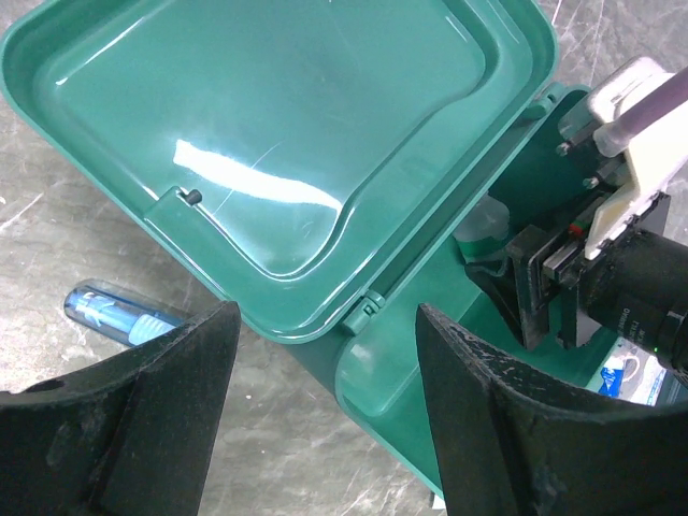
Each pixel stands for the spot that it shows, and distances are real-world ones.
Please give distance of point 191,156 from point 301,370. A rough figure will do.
18 cm
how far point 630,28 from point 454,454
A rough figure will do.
52 cm
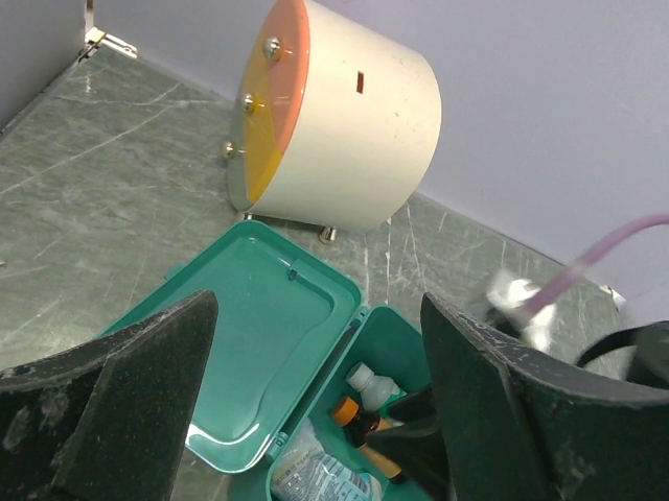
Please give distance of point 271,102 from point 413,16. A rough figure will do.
27 cm
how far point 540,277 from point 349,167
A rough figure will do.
58 cm
